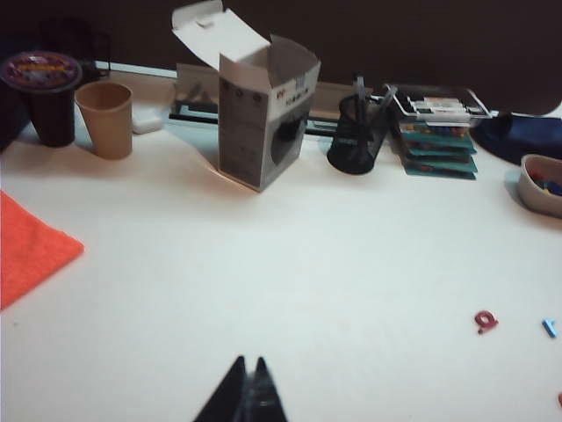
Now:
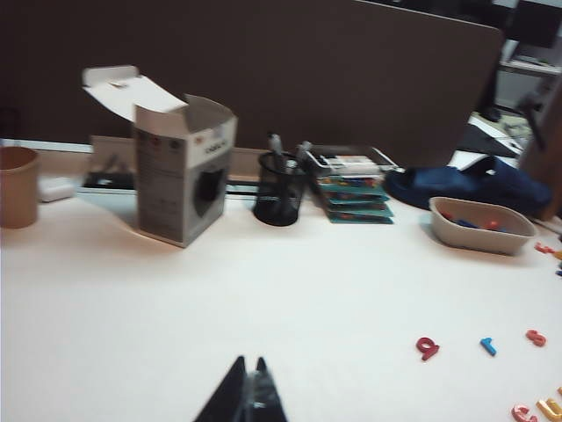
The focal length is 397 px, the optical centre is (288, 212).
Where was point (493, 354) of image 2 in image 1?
[552, 337]
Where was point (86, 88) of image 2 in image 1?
[174, 30]
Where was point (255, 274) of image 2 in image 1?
[324, 227]
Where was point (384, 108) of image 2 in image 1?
[489, 43]
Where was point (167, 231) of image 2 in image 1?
[245, 176]
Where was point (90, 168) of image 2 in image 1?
[175, 96]
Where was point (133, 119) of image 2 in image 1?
[218, 68]
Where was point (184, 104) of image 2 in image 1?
[268, 43]
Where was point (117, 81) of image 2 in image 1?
[202, 19]
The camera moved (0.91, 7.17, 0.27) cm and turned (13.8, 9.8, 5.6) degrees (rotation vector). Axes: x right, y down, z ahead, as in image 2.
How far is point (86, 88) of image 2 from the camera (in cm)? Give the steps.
Same point in image 1: (174, 30)
Lens distortion: small
Corrected for the turn = (174, 30) rotated by (-13.8, -9.8, -5.6) degrees = (95, 143)
Parallax in y = 143 - 88 = 55 px
Pixels from centre = 143 - 212 = -69 px
Depth = (focal length · move down - pixels from centre · move ahead) / parallax = (397 · 7.17 - (-69) · 0.27) / 55 = (2846.49 - (-18.63)) / 55 = 2865.12 / 55 = 52.1 cm
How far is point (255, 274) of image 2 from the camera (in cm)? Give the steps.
Same point in image 1: (324, 227)
Lens distortion: small
Corrected for the turn = (324, 227) rotated by (-13.8, -9.8, -5.6) degrees = (262, 325)
Parallax in y = 325 - 274 = 51 px
Pixels from centre = 325 - 212 = 113 px
Depth = (focal length · move down - pixels from centre · move ahead) / parallax = (397 · 7.17 - 113 · 0.27) / 51 = (2846.49 - 30.51) / 51 = 2815.98 / 51 = 55.2 cm
